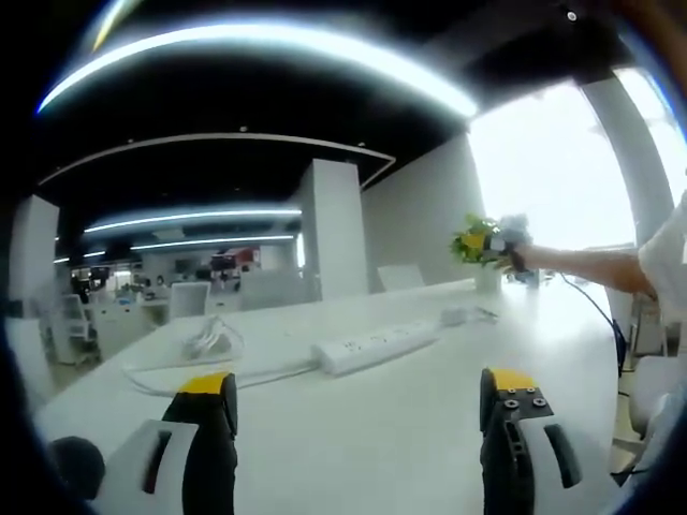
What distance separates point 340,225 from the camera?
9.8 feet.
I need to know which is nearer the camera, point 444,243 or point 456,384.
Point 456,384.
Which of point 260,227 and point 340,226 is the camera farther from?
Point 260,227.
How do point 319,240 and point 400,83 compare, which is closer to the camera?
Point 400,83.
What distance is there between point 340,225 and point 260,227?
8.1 feet.
